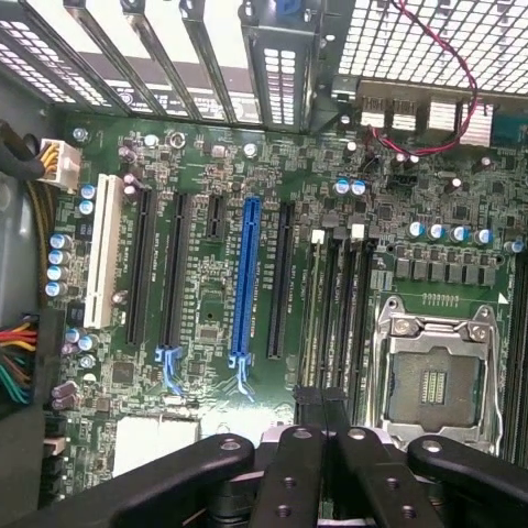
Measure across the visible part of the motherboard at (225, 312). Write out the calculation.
True size ≈ 27.4 cm
Edges: (52, 304), (510, 326)
Apparent size = √((510 − 52)² + (326 − 304)²) = 459 px
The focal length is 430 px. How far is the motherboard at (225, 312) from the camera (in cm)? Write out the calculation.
Depth = focal length × true size ÷ apparent size = 430 × 27.4 ÷ 459 = 25.7 cm
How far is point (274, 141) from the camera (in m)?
0.259
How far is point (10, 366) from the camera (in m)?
0.215
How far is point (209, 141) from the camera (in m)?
0.257
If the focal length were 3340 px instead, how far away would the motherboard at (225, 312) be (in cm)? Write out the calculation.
Depth = focal length × true size ÷ apparent size = 3340 × 27.4 ÷ 459 = 199.4 cm
